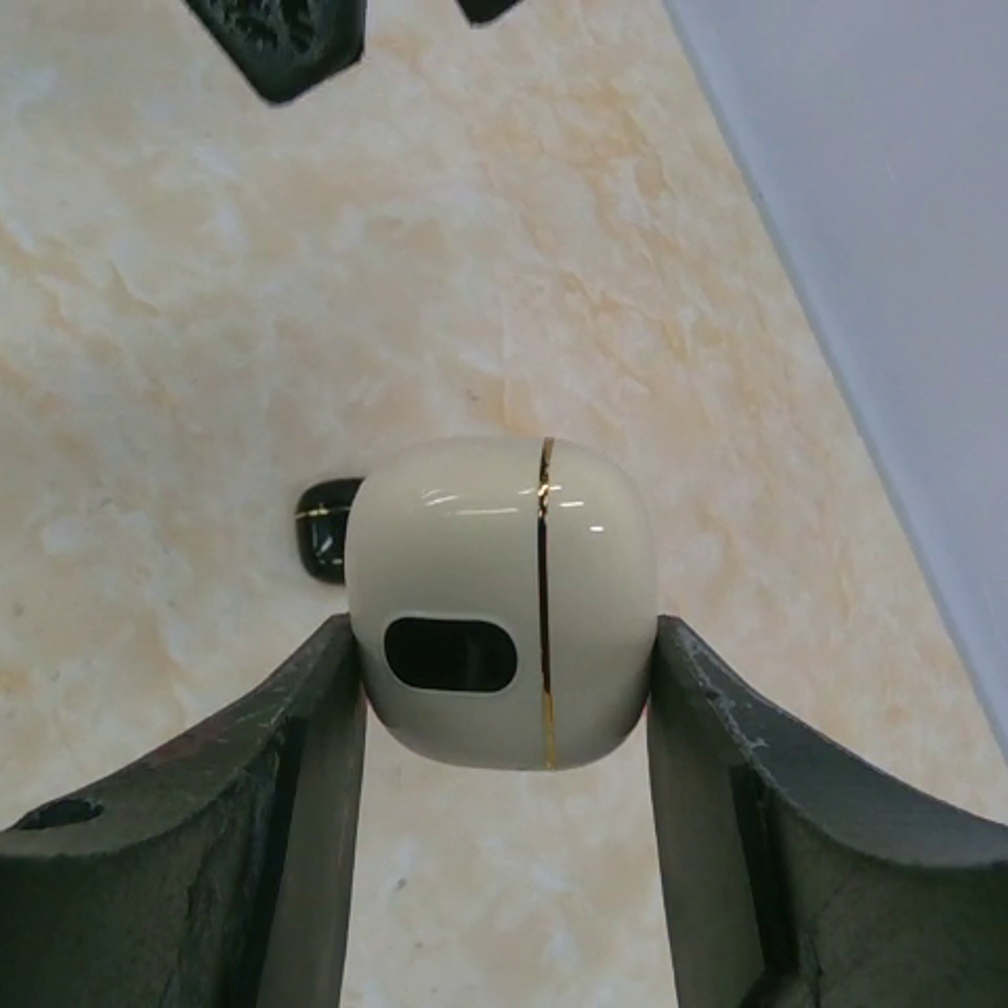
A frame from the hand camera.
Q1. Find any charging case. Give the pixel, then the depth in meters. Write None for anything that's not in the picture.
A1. <498, 607>, 0.122m

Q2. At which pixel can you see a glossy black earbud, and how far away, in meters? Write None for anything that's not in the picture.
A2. <324, 528>, 0.368m

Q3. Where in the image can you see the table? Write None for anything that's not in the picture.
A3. <68, 316>

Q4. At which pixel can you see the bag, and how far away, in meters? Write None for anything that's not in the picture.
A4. None

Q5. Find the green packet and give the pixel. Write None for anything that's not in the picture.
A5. None

